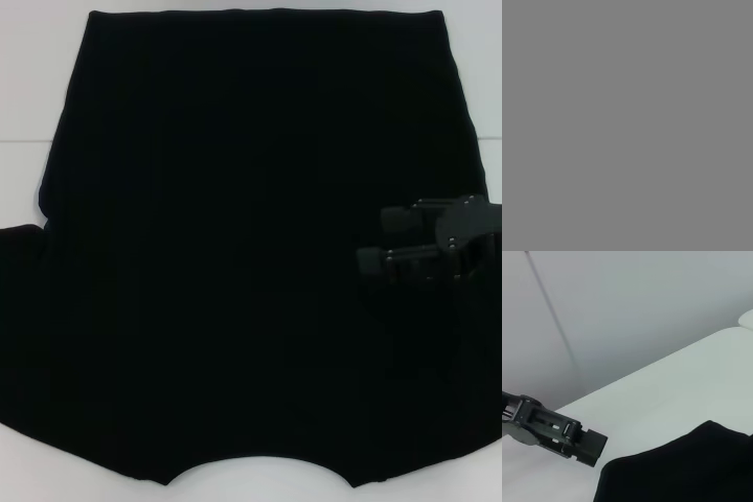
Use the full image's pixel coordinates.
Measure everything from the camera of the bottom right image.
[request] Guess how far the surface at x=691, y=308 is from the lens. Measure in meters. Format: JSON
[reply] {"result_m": 0.853}
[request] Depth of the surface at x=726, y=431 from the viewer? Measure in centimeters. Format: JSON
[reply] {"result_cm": 58.7}
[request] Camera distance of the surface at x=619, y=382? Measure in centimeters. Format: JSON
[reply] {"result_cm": 78.9}
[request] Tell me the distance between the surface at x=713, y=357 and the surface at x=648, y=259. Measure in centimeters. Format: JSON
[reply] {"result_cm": 16.2}
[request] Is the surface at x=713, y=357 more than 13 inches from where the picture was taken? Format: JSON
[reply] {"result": true}
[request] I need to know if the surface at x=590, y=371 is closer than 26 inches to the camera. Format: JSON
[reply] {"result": false}
